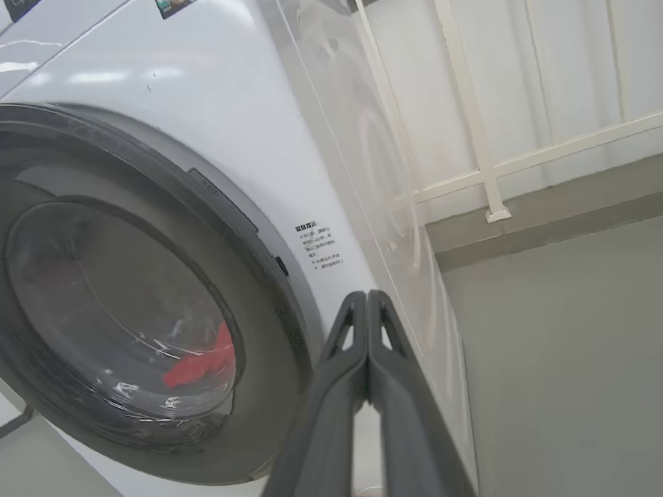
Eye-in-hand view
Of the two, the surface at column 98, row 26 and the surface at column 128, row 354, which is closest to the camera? The surface at column 98, row 26
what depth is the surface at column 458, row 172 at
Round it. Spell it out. Fifty inches
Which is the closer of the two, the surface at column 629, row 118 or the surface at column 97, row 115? The surface at column 97, row 115
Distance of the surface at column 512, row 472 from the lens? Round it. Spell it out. Twenty-one inches
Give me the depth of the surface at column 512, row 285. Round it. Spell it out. Thirty-nine inches
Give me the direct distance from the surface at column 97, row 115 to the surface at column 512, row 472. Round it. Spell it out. Twenty-seven inches
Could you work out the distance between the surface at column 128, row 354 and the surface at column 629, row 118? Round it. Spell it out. Fifty-five inches
